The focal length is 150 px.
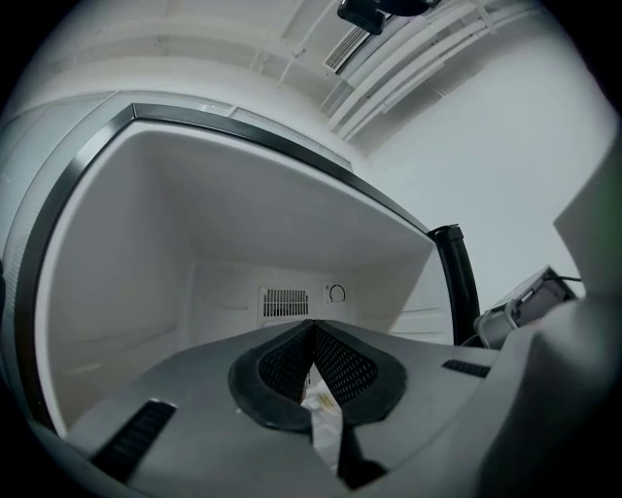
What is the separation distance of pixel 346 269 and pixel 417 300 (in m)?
0.148

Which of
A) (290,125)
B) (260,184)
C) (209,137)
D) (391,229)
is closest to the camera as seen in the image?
(209,137)

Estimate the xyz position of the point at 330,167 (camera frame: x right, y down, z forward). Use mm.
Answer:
(14, -60, 101)

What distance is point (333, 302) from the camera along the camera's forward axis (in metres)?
0.309

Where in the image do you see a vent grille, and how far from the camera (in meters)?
(287, 302), 0.257 meters

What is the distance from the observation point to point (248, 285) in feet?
0.758

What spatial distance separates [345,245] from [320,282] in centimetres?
14.4

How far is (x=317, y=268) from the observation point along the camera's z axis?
284 millimetres

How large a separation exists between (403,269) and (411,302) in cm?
6.2

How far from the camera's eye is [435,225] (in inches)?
31.11

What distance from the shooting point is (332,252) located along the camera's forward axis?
20.7 cm

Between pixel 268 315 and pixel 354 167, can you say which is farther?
pixel 354 167

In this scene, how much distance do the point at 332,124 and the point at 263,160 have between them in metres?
1.627

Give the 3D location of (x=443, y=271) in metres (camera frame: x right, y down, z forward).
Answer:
(0.217, 0.039, 0.192)

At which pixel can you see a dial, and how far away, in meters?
(336, 293), 0.320 meters

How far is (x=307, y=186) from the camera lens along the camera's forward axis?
3.78 inches

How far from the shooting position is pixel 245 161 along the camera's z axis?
0.074 meters

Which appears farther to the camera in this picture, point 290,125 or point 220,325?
point 290,125

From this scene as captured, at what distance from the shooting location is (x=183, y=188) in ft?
0.266
